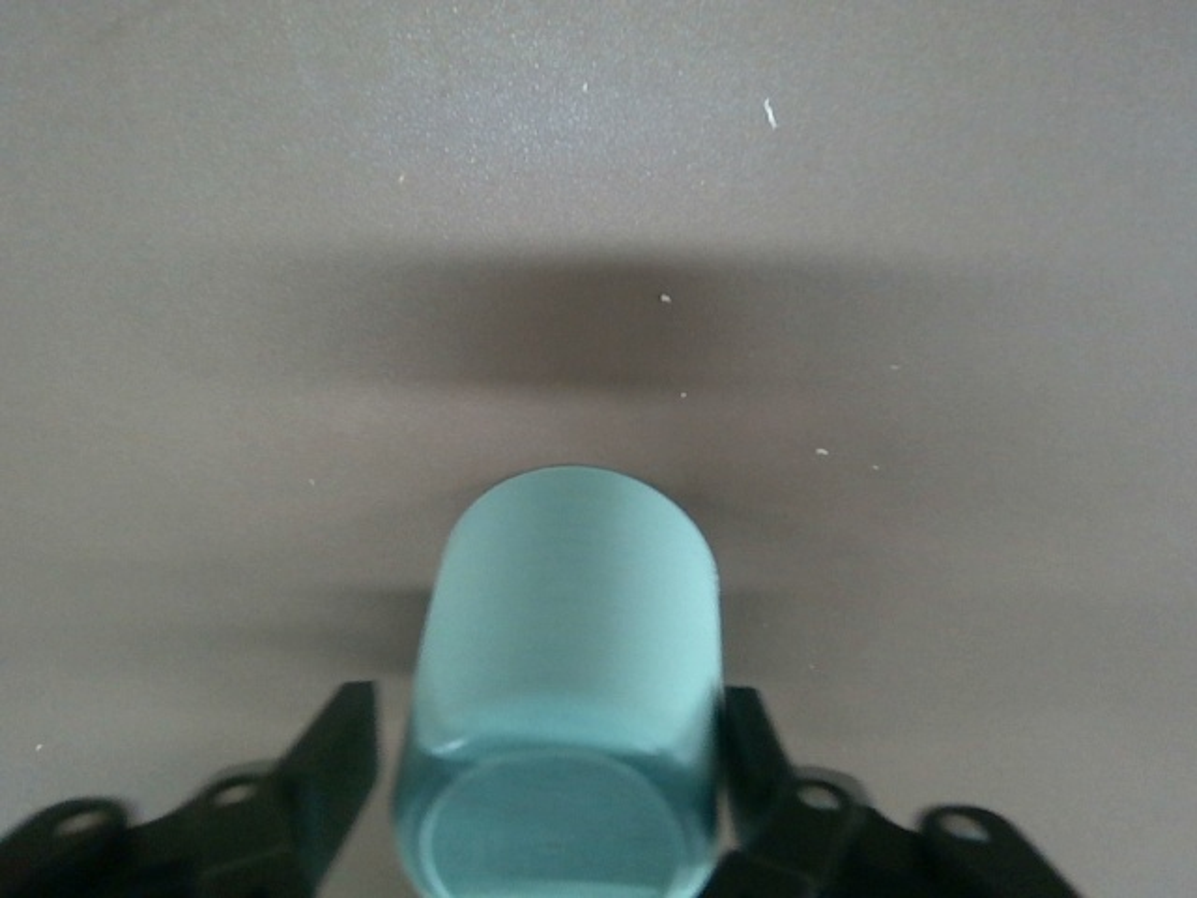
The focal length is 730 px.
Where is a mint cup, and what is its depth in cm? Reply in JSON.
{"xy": [558, 758], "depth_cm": 11.6}
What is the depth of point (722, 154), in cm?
15.8
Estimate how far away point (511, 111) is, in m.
0.155
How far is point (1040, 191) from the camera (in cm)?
16.0
